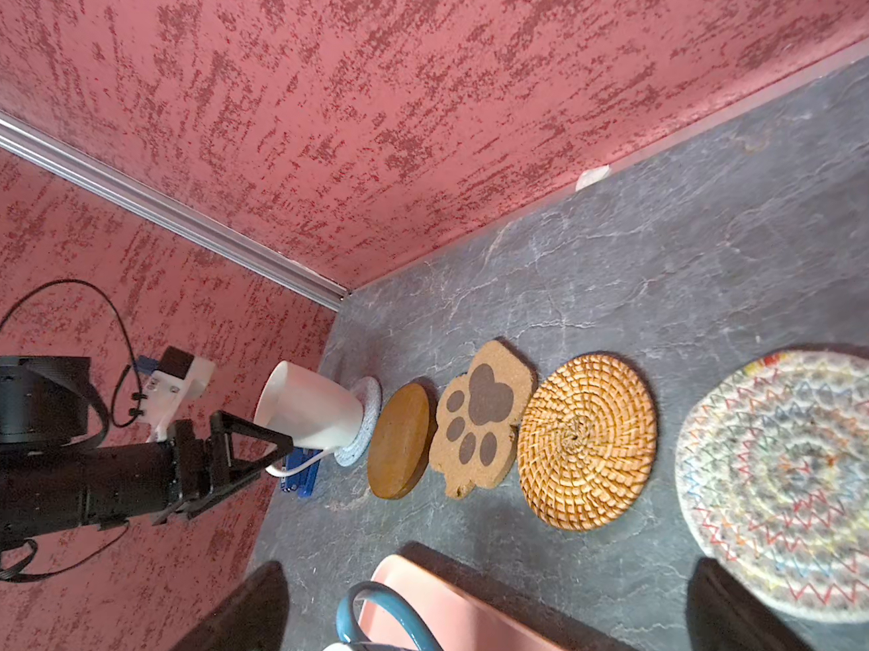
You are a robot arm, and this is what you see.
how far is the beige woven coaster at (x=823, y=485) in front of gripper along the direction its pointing 7.4cm.
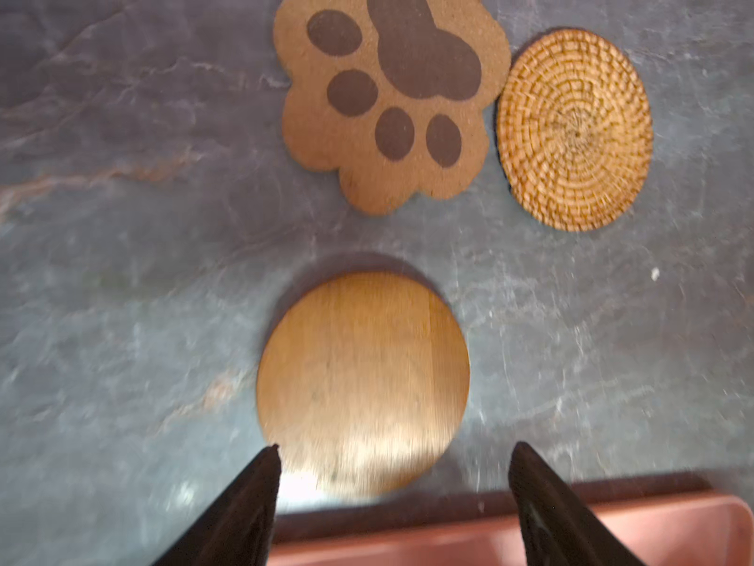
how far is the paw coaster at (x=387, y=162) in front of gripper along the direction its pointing 10.7cm.
